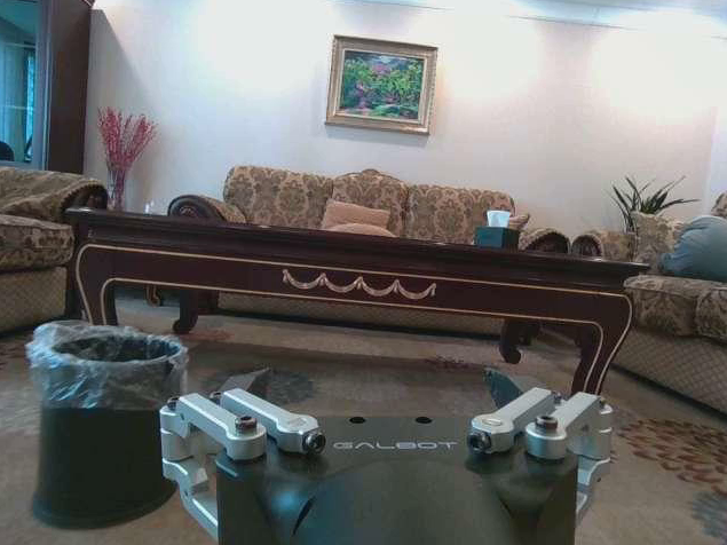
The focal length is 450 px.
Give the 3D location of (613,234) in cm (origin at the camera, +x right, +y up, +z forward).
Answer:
(125.4, 19.3, 226.2)

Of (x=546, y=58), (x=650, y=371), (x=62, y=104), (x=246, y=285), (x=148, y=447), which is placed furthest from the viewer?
(x=546, y=58)

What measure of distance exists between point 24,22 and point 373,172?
253.7cm

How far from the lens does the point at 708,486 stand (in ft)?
3.462

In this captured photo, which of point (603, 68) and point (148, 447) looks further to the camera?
point (603, 68)

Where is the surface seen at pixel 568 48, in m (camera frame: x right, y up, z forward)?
(1.572, 1.721, 3.448)

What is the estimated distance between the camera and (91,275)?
1.307 metres

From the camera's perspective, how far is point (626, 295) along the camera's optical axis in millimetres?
1374

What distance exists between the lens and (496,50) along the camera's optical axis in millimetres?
3430

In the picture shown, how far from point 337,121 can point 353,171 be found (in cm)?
39.1

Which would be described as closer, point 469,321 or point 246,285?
point 246,285

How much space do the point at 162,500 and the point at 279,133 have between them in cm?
302.2

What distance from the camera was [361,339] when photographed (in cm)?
229.5

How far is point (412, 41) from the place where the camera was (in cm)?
340.2

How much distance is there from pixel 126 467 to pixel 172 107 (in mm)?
3255

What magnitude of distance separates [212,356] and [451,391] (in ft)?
2.971

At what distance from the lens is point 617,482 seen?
102.4 cm

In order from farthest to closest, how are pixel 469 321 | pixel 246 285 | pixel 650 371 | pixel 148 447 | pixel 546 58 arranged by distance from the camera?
pixel 546 58 → pixel 469 321 → pixel 650 371 → pixel 246 285 → pixel 148 447

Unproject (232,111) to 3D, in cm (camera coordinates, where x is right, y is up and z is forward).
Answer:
(-99.1, 122.1, 338.2)

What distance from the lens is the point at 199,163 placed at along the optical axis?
3391 millimetres

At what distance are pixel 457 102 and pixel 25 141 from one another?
3.102 metres

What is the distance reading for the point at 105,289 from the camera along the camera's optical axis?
1315mm

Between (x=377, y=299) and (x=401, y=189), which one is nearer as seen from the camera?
(x=377, y=299)
